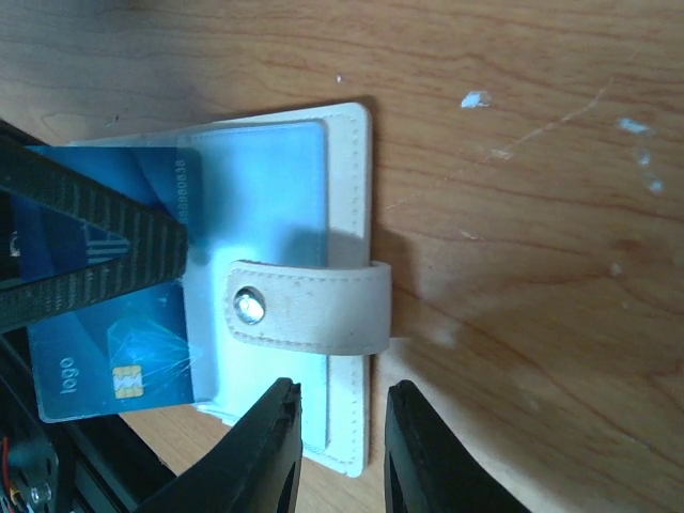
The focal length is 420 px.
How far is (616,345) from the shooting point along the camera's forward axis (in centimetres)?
8.4

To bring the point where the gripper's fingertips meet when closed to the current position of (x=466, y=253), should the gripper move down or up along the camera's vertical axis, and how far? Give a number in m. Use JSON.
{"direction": "up", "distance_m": 0.033}

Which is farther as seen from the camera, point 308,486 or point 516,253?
point 308,486

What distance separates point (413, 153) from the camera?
0.104 m

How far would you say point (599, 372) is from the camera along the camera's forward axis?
86mm

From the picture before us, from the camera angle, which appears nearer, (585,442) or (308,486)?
(585,442)

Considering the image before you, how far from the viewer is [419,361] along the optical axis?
0.109m

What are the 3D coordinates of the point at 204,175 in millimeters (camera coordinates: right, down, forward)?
(-45, -26, 136)

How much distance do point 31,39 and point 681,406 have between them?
0.295 meters

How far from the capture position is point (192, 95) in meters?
0.147

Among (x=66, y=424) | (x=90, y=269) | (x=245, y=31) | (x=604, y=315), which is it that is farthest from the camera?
(x=66, y=424)

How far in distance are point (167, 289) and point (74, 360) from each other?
0.107 ft

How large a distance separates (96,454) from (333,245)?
0.674 feet

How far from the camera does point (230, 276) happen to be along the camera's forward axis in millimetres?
113

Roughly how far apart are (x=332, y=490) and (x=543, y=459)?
0.067m

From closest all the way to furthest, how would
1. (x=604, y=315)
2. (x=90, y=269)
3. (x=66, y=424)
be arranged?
(x=604, y=315) → (x=90, y=269) → (x=66, y=424)

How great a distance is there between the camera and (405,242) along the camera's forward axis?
10.8 cm

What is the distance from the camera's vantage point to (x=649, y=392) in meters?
0.082

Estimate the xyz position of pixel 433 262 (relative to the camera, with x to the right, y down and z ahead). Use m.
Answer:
(0.023, 0.002, 0.104)

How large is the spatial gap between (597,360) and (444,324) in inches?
1.32

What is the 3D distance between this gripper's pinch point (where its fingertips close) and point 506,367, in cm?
3.7

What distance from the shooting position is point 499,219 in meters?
0.094

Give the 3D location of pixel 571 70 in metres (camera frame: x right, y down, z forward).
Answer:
(0.046, -0.037, 0.083)

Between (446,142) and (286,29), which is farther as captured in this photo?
(286,29)

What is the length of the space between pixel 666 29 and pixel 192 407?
7.14 inches

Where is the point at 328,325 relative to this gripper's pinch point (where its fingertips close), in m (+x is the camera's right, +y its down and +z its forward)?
(-0.005, -0.015, 0.006)

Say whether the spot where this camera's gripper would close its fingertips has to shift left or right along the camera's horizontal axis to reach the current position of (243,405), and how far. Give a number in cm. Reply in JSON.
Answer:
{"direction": "left", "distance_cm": 3.5}
